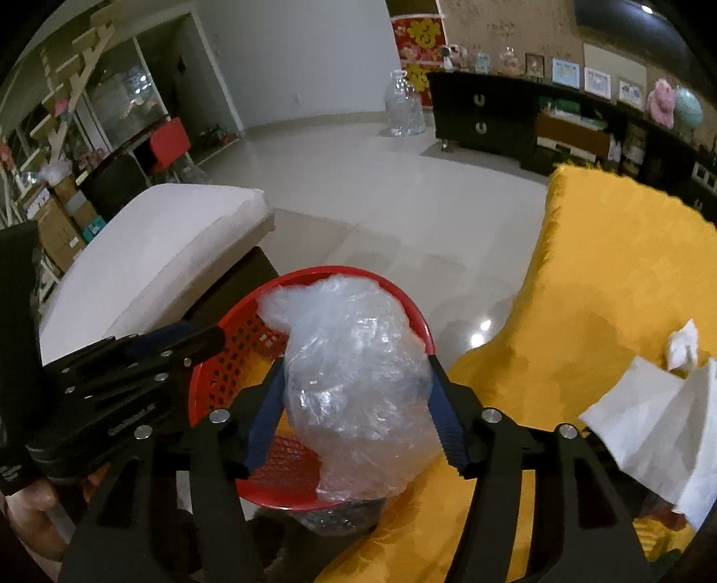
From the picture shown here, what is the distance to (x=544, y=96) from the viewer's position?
0.730m

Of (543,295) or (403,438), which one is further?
(543,295)

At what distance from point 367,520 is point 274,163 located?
2.003m

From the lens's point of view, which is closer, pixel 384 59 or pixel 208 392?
pixel 208 392

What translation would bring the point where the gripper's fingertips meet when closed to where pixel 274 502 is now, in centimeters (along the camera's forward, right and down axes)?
(0.1, -5.2, 9.3)

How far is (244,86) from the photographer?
225.3 centimetres

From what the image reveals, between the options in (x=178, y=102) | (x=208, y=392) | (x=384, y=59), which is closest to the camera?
(x=208, y=392)

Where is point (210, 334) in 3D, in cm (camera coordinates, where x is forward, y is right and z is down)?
(15.3, -9.1, 2.4)

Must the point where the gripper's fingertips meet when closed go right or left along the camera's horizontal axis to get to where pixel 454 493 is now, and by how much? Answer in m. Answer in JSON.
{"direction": "right", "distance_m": 0.057}

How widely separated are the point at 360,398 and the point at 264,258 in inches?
17.17

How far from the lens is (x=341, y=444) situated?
0.110m

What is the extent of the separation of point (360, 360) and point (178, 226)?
43.4 cm

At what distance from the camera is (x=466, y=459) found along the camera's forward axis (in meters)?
0.064

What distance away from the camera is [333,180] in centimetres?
128.2

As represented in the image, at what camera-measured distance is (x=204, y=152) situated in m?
3.130

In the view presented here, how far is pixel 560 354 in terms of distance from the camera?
16.0 cm

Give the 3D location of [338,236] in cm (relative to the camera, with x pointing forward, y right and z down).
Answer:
(96.7, -6.5, -20.8)

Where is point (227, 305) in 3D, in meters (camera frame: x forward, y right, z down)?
(0.462, -0.233, 0.018)

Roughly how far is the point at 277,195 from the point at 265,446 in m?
1.448

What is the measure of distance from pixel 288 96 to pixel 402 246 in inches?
90.43

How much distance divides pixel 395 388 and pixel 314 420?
0.037 m

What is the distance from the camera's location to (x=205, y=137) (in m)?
3.180

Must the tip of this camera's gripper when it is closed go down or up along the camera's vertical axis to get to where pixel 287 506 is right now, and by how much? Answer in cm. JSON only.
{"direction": "down", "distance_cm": 9.1}

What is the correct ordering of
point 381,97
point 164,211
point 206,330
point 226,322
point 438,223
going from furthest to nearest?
1. point 381,97
2. point 438,223
3. point 164,211
4. point 226,322
5. point 206,330

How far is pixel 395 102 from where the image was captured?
1.355 meters

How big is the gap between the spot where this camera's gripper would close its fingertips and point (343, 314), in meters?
0.029
